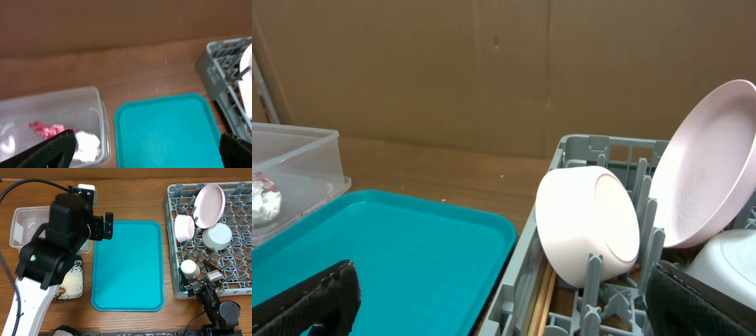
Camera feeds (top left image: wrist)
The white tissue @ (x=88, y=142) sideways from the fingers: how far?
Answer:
15.9cm to the left to line up with the white tissue @ (x=88, y=142).
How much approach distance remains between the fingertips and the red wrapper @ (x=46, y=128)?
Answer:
Roughly 24.5cm.
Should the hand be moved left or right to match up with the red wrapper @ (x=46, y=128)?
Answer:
That's left.
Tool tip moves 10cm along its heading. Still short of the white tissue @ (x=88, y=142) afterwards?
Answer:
yep
